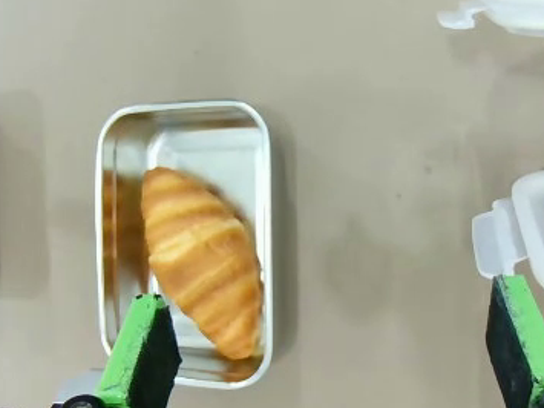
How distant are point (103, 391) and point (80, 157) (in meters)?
0.375

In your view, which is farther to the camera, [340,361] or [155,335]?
[340,361]

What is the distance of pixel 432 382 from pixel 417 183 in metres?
0.139

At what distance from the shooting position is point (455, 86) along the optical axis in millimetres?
355

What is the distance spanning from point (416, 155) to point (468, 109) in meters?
0.047

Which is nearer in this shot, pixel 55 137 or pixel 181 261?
pixel 181 261

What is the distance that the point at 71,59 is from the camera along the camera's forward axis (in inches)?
17.79

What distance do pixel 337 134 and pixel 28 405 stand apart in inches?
15.12

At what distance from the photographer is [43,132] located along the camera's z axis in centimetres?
46.2

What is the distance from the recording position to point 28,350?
0.475 meters

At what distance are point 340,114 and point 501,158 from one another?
4.50 inches

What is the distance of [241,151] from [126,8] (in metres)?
0.162

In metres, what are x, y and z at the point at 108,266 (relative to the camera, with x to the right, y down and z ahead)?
(-0.116, 0.044, 0.382)

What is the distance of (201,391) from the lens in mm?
419

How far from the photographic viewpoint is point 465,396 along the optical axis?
1.169ft

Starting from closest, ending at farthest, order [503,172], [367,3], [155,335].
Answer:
1. [155,335]
2. [503,172]
3. [367,3]

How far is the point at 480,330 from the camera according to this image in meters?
0.353

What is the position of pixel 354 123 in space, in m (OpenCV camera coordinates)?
(0.056, -0.055, 0.377)

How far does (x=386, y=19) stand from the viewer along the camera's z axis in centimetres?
36.8

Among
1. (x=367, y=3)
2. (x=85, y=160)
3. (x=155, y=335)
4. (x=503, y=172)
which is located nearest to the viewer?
(x=155, y=335)

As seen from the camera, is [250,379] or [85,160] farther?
[85,160]

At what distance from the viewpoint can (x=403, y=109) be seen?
0.366m

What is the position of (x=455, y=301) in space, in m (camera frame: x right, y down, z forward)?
(0.123, 0.067, 0.358)
